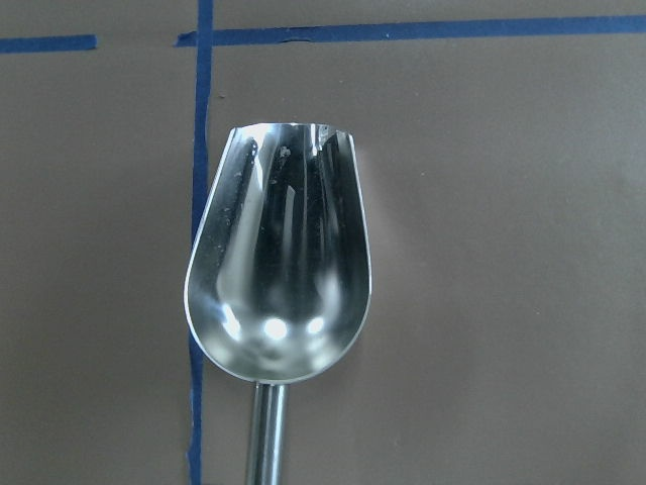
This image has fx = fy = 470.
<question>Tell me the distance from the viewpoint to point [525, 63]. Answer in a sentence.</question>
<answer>Relative to the camera, point [525, 63] sits at a depth of 10.8 inches.</answer>
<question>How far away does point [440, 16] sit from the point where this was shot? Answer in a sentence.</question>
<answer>The z-distance from the camera to point [440, 16] is 11.0 inches.</answer>
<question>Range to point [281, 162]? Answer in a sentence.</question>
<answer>The distance between the lens and point [281, 162] is 10.8 inches.</answer>
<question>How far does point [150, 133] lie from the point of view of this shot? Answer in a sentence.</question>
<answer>The range from the camera to point [150, 133] is 11.7 inches.</answer>
